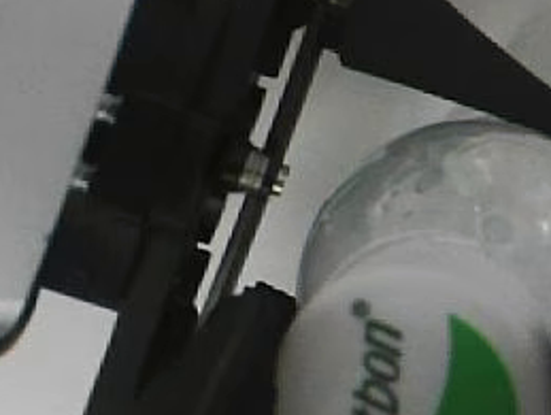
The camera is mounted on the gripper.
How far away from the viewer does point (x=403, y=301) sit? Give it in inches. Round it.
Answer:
Depth: 5 inches.
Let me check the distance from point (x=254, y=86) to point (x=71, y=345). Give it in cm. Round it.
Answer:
That's roughly 17 centimeters.
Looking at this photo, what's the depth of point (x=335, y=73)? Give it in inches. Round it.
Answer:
Around 13 inches.
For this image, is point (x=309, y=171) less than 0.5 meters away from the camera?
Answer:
Yes
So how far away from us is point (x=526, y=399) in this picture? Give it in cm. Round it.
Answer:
Depth: 12 centimeters.
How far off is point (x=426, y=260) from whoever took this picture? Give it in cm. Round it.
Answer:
Point (x=426, y=260) sits about 12 centimeters away.
